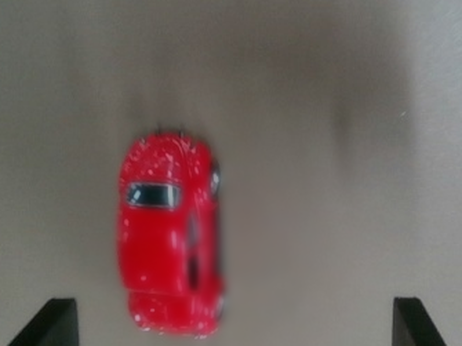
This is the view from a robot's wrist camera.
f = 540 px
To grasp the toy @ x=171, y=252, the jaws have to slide left.
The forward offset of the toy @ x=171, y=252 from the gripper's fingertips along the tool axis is 28 mm.
